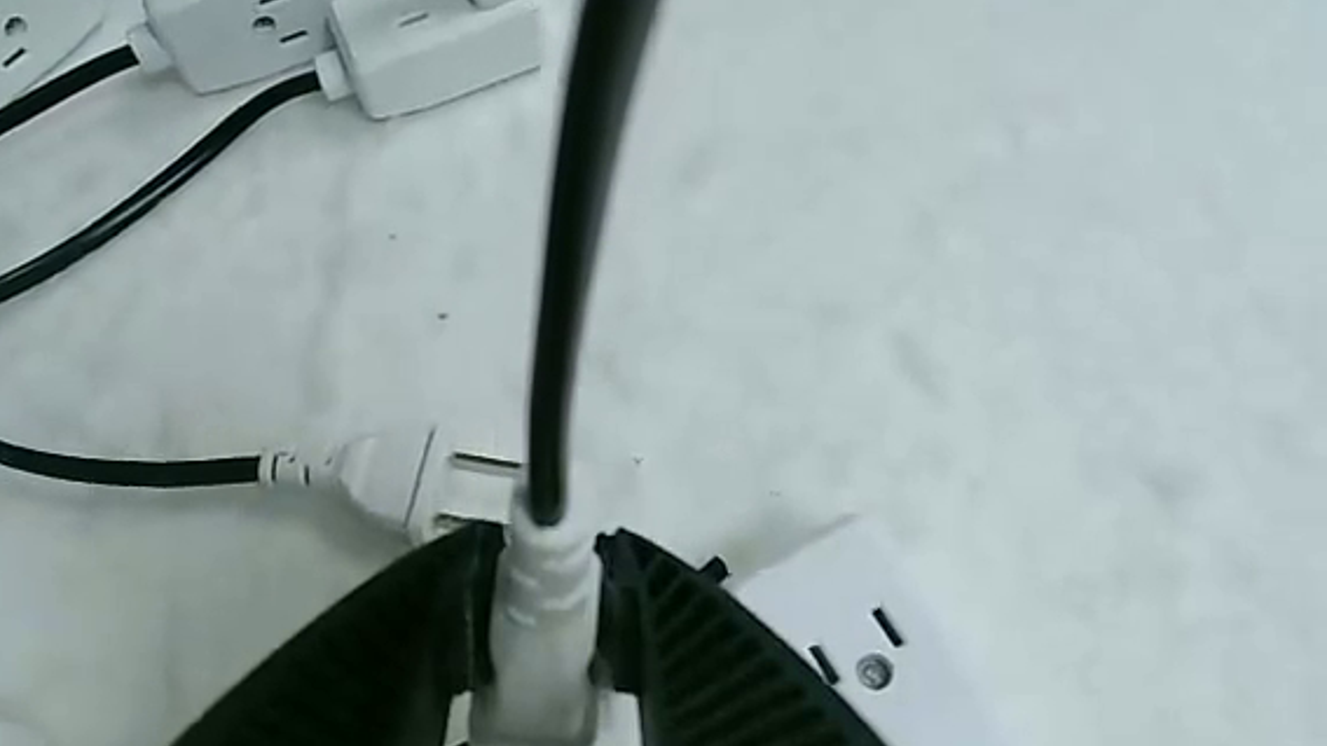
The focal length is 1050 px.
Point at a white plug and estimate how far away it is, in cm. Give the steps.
Pixel: (537, 646)
Opposite edges: (492, 615), (597, 627)
Span in the image = √((597 − 492)² + (627 − 615)²) = 106 px
Actual span ≈ 1.3 cm
Depth = focal length × actual span ÷ span in the image = 1050 × 1.3 ÷ 106 = 12.9 cm
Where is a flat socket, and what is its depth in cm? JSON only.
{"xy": [883, 669], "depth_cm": 16.8}
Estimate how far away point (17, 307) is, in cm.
24.3
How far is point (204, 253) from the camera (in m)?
0.243
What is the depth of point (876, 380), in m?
0.211
